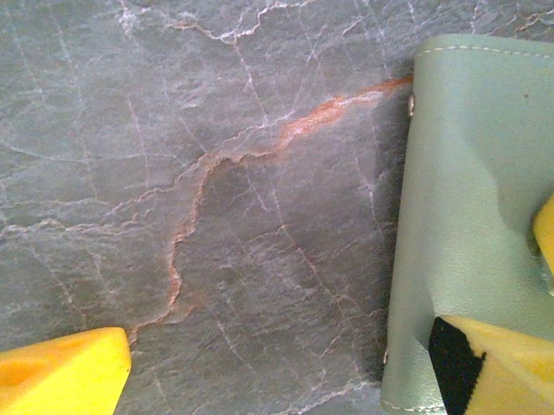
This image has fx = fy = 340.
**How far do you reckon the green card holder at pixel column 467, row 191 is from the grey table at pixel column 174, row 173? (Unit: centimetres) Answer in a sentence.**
I'd say 8.0 cm.

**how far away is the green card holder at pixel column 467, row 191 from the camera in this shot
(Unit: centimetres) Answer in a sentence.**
That's 9.3 cm.

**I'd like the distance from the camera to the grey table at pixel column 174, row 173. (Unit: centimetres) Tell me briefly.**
About 9.1 cm.

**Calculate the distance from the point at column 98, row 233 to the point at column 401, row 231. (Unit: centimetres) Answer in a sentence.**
The distance is about 8.4 cm.

